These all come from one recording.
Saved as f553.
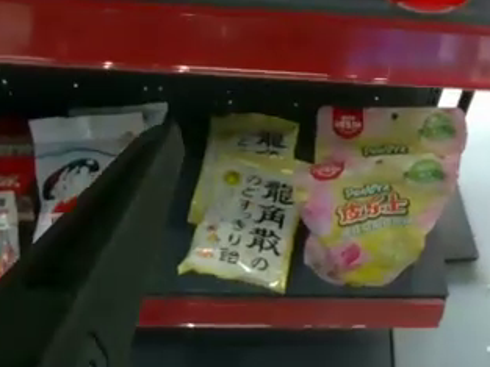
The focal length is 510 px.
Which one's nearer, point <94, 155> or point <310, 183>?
point <310, 183>

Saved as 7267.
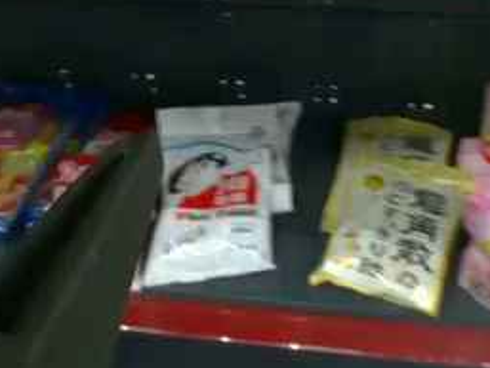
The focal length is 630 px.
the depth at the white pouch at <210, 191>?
71.9 cm

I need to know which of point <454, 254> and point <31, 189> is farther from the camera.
point <31, 189>

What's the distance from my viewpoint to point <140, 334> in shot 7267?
110.4 cm

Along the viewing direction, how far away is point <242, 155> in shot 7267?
74.2 cm

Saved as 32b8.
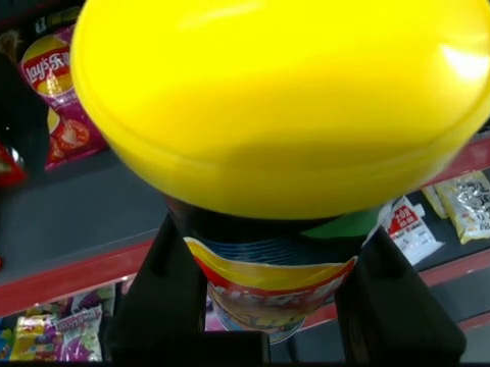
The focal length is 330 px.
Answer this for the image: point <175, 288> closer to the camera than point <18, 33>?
yes

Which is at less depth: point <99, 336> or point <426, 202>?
point <99, 336>

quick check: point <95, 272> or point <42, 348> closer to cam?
point <95, 272>

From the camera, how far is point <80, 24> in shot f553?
31.3 cm

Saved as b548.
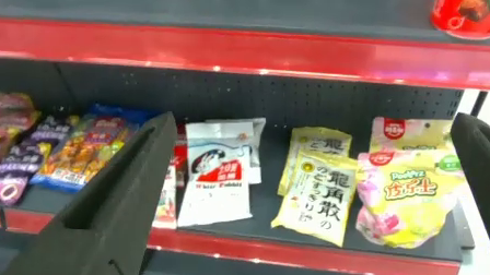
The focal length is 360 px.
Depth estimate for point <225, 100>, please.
84.2 cm

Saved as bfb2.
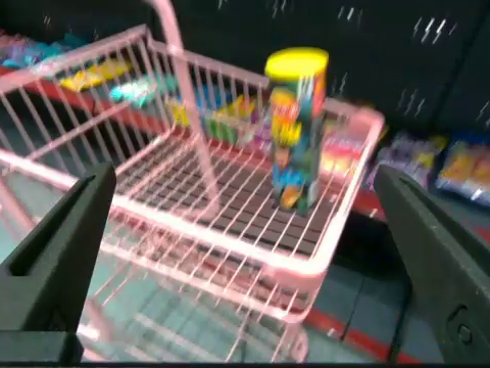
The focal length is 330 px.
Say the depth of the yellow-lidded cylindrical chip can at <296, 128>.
41.5 cm

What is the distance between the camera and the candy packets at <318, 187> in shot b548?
69.8 cm

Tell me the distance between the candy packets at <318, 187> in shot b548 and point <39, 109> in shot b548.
76.5 cm

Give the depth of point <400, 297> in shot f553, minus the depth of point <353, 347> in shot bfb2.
-23.2 cm

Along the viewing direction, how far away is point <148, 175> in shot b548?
10.5 cm

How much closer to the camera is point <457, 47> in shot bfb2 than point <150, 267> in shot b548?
31.7 cm

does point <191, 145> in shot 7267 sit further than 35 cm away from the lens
yes

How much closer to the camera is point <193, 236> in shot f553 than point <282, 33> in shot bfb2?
19.2 cm

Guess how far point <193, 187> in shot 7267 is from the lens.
72.5 cm

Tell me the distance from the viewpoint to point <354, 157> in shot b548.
76.9 cm

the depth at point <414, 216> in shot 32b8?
77.0 cm

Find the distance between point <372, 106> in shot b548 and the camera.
75.6 cm

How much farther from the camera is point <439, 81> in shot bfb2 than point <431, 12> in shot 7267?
10.5 cm

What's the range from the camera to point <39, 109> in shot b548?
101.0 cm

